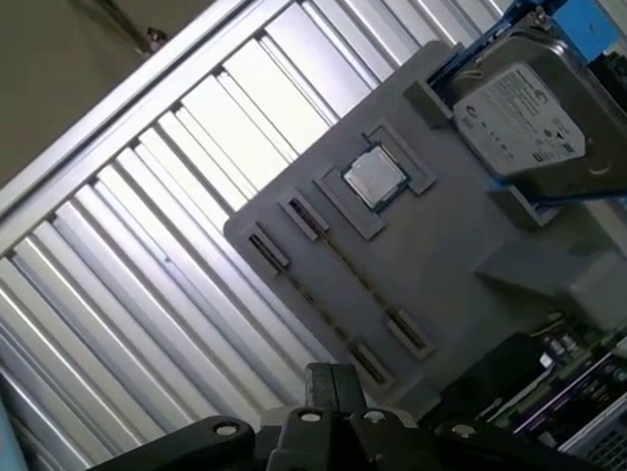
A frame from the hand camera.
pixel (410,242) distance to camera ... 37.3 centimetres
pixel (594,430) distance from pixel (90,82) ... 107.4 centimetres
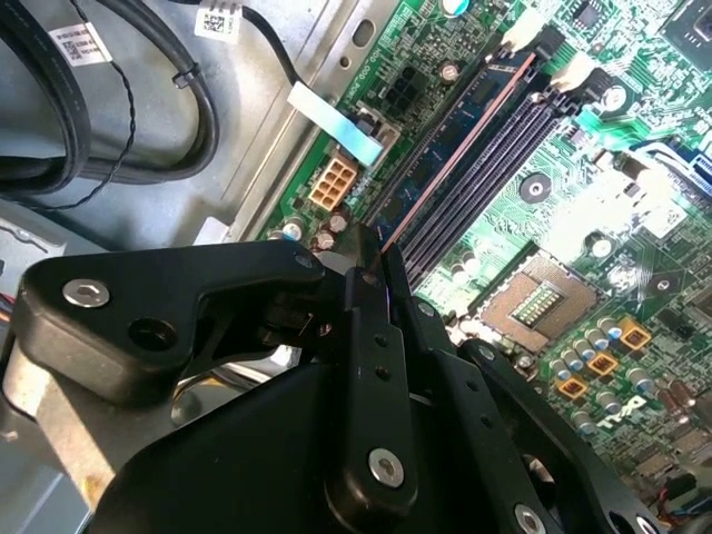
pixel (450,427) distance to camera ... 8.2 centimetres
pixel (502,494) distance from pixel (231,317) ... 6.3 centimetres
